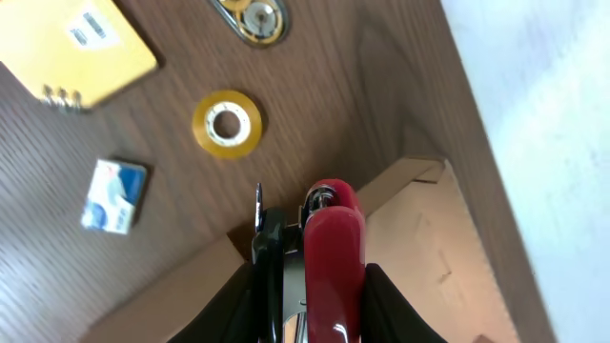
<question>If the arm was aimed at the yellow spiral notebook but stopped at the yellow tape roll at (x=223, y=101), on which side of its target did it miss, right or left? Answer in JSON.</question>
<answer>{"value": "right"}</answer>
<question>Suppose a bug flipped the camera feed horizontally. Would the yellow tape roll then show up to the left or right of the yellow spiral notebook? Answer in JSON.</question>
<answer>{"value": "left"}</answer>
